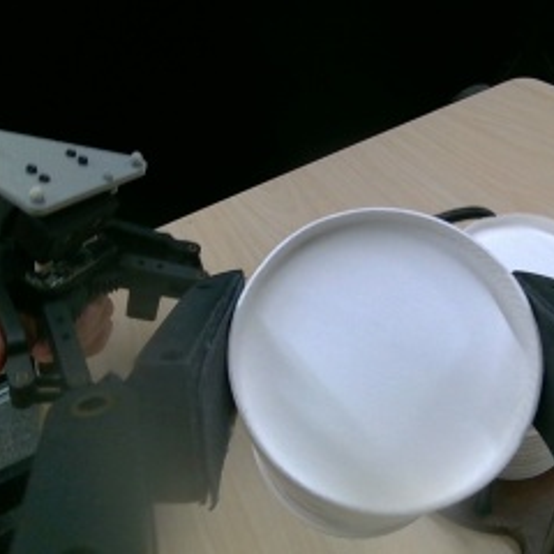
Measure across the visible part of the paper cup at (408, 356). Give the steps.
Physical size ≈ 5.1 cm
Opposite edges: (243, 415), (530, 313)
Size in the image = √((530 - 243)² + (415 - 313)²) = 305 px
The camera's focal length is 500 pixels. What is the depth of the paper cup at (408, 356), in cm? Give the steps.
Depth = focal length × physical size / size in the image = 500 × 5.1 / 305 = 8.4 cm
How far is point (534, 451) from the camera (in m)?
0.236
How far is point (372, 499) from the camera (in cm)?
7.6
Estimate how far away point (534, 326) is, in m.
0.085
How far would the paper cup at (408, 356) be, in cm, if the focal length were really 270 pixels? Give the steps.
Depth = focal length × physical size / size in the image = 270 × 5.1 / 305 = 4.5 cm
